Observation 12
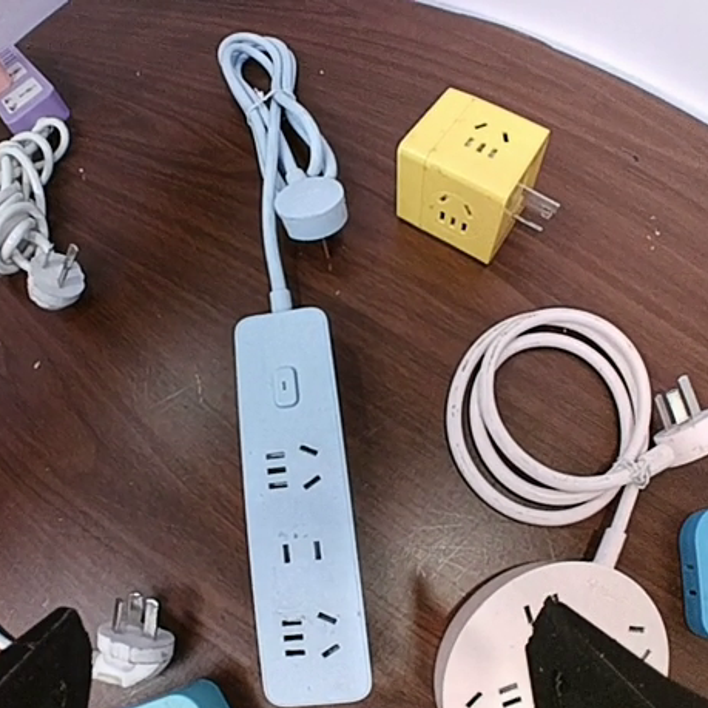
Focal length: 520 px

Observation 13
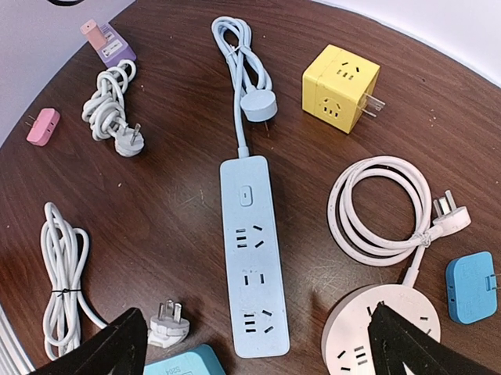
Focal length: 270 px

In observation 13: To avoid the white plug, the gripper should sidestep right.
